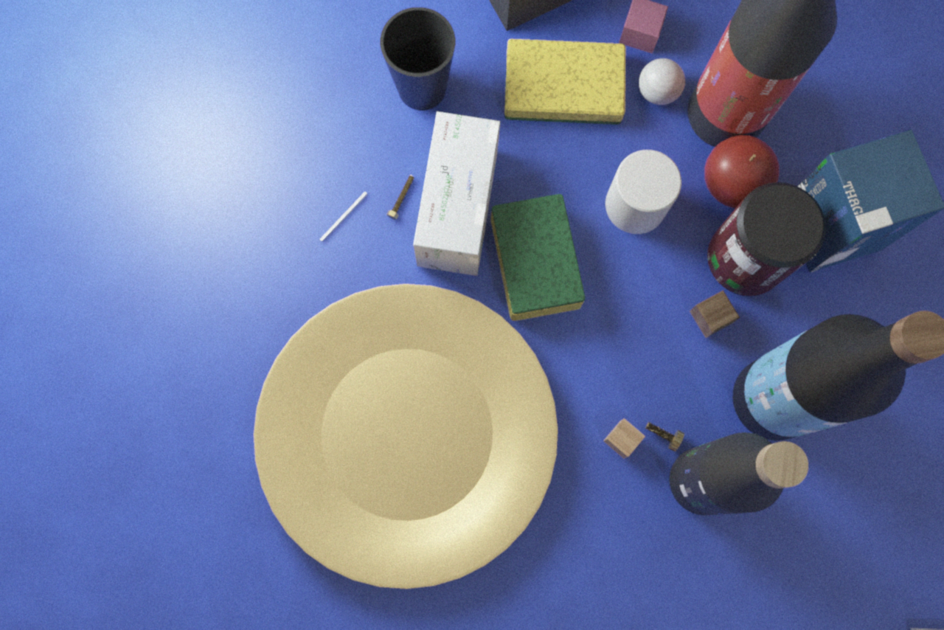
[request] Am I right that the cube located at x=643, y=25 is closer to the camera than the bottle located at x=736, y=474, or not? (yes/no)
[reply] no
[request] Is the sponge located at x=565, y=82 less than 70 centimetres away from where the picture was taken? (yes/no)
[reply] no
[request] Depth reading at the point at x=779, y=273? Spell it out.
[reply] eighty-three centimetres
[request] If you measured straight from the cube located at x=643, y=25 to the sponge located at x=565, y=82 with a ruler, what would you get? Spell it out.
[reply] nine centimetres
